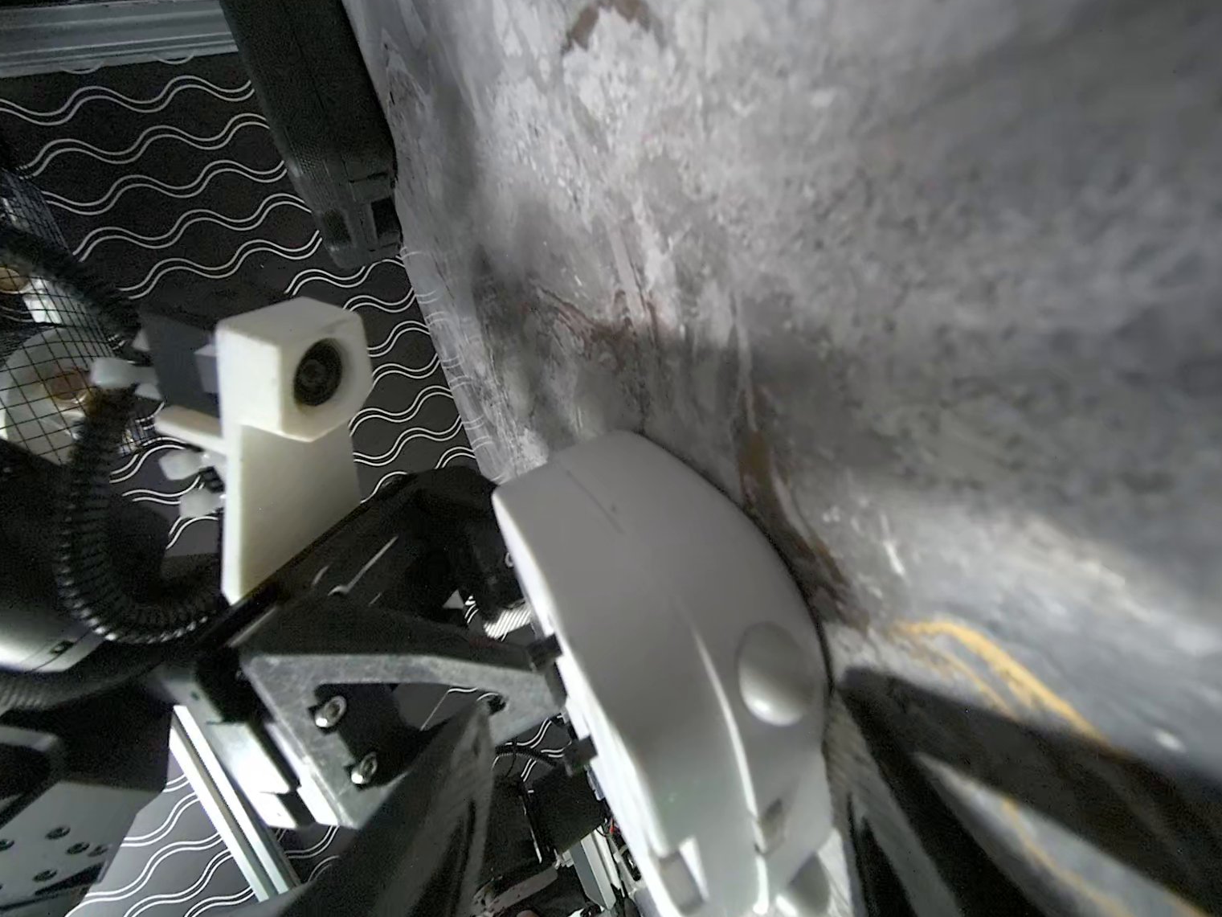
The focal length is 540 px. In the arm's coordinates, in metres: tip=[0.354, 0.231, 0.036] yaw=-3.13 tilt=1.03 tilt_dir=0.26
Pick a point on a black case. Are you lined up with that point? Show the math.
Black case: pixel (288, 22)
Going straight down, the gripper lands at: (795, 649)
Error right in the picture ≈ -0.427 m
Error up in the picture ≈ 0.071 m
Picture right, in the arm's axes = (cos(yaw), sin(yaw)) = (cos(-3.13), sin(-3.13)) = (-1.000, -0.012)
Picture up, in the arm's axes = (-sin(yaw), cos(yaw)) = (0.012, -1.000)
Move = error right * picture right + error up * picture up = -0.427 * (-1.000, -0.012) + 0.071 * (0.012, -1.000) = (0.428, -0.066) m
Target = tip + move = (0.354, 0.231) + (0.428, -0.066) = (0.782, 0.165) m
Distance to move = sqrt(0.428^2 + (-0.066)^2) = 0.433 m
Lined up (within 0.02 m)? 0.433 >= 0.02, so no
